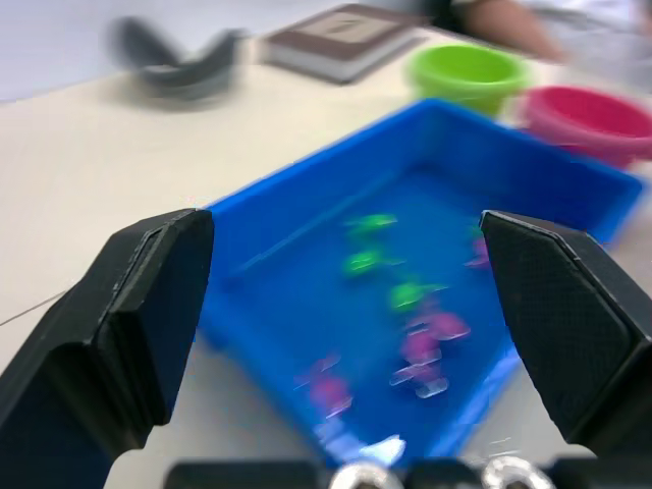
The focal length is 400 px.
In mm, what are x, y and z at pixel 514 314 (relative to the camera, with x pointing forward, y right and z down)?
(84, 40, 15)

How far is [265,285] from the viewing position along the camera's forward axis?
0.965ft

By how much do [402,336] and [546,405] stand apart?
19.0 cm

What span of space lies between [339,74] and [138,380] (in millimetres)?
585

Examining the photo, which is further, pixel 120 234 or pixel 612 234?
pixel 612 234

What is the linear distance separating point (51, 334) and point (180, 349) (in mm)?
24

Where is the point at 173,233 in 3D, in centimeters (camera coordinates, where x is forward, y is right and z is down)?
(7.2, -2.7, -0.1)

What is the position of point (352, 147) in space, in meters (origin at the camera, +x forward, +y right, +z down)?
(0.322, 0.022, -0.076)

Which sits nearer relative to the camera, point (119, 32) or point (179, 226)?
point (179, 226)

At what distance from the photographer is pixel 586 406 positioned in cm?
6.4

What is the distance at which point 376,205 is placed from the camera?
0.367 m

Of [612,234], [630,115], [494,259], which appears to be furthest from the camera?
[630,115]

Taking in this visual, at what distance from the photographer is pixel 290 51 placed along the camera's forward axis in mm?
603

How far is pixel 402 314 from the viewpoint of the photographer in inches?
10.83

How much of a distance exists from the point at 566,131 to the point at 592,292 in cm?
31.5

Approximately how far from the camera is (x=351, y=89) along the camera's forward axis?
23.05 inches

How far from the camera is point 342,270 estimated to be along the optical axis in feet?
1.004

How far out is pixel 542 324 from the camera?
0.244 feet

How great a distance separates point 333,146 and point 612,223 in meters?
0.207

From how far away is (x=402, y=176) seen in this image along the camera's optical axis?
1.317ft

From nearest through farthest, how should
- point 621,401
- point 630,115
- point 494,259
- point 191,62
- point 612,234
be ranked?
1. point 621,401
2. point 494,259
3. point 612,234
4. point 630,115
5. point 191,62

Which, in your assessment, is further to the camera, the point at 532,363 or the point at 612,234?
the point at 612,234

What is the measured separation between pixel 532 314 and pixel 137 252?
7.4 cm
